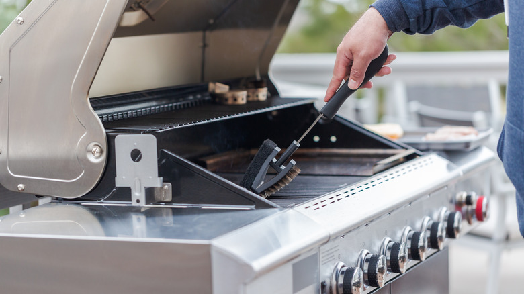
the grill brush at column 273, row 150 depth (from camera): 205.7 cm
